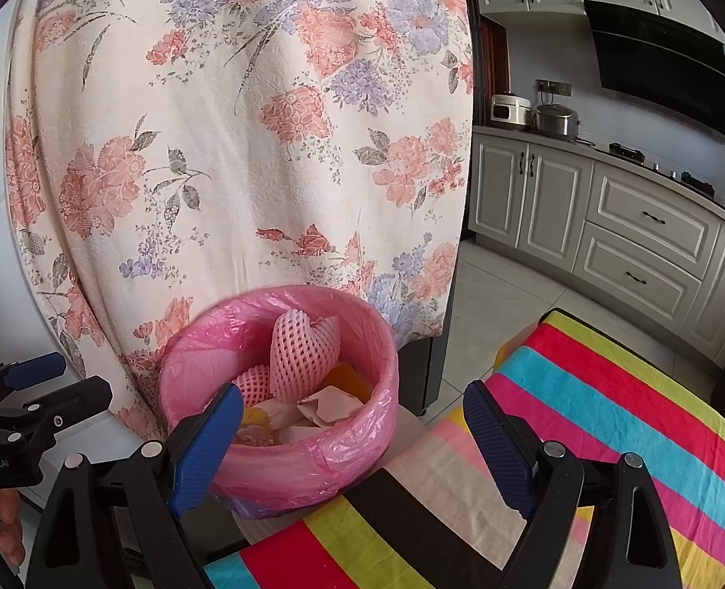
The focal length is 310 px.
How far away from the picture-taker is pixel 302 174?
1.049 feet

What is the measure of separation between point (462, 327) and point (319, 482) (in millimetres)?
1219

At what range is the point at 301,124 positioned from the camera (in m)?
0.29

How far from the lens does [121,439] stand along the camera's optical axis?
26.9cm

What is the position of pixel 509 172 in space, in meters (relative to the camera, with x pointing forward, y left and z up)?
(1.508, -0.835, 0.699)

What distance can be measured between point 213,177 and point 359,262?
0.754 ft

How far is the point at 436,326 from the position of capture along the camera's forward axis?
2.181 feet

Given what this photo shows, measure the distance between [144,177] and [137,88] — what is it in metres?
0.10

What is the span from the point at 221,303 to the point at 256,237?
92 millimetres

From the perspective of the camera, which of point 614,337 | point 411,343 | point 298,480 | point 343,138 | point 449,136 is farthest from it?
point 614,337

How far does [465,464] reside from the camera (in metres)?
0.24

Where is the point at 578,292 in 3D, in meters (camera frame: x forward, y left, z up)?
(1.440, -1.233, 0.022)

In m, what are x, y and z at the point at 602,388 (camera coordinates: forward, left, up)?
(0.279, -0.297, -0.112)

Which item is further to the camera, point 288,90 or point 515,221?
point 515,221

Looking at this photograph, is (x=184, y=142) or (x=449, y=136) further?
(x=449, y=136)

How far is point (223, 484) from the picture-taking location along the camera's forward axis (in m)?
0.19

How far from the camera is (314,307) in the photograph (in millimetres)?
377

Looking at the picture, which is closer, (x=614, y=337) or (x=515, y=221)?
(x=614, y=337)

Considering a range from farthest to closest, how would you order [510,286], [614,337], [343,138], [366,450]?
[510,286] → [614,337] → [343,138] → [366,450]

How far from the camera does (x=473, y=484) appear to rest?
0.731 feet

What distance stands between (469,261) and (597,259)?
2.585 feet

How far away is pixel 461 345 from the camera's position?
4.043 feet

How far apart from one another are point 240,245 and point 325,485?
0.28 meters
